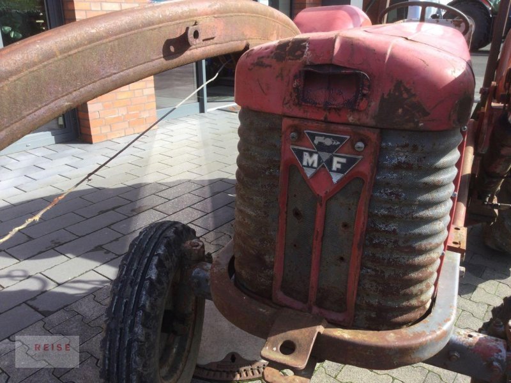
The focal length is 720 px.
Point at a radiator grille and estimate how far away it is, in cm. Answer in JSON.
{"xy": [388, 223], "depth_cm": 144.7}
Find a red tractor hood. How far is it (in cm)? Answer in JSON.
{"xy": [363, 76], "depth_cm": 137.3}
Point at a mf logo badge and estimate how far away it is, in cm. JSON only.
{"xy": [325, 155], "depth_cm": 144.6}
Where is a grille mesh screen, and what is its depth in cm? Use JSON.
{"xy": [406, 226], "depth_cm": 144.6}
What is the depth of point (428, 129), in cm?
137.6
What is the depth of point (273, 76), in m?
1.464
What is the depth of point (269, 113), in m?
1.503
